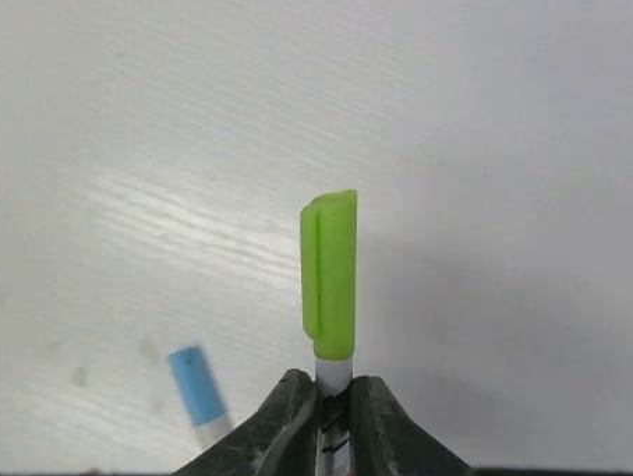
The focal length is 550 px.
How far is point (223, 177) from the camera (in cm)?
21.8
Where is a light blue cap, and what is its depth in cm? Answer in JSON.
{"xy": [194, 377], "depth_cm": 21.6}
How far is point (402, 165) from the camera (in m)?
0.216
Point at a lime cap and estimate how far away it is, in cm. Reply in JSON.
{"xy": [329, 217], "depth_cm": 12.8}
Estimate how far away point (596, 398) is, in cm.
22.0
